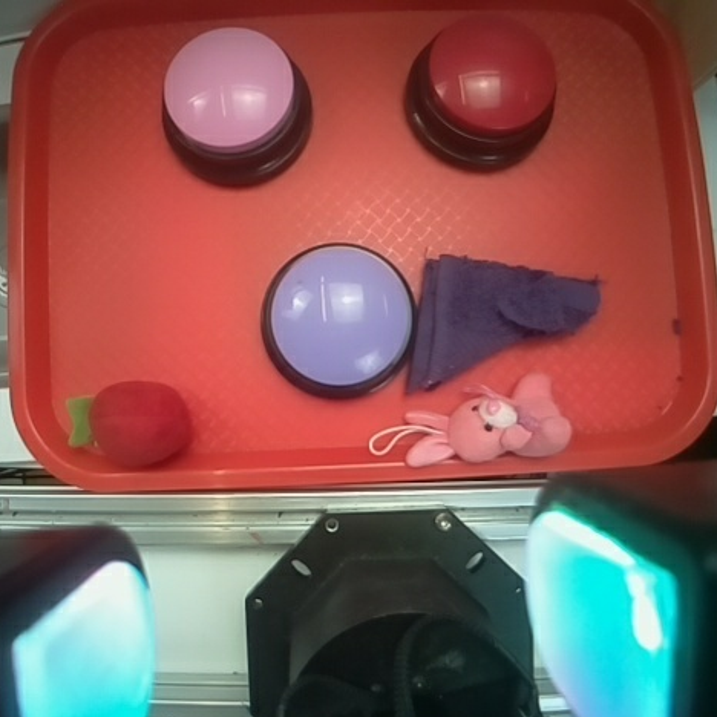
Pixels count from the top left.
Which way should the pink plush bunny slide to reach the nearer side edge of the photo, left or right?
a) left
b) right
b
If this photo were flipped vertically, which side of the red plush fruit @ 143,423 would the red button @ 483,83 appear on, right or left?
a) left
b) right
b
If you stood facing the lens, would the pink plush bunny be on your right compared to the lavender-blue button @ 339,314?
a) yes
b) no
b
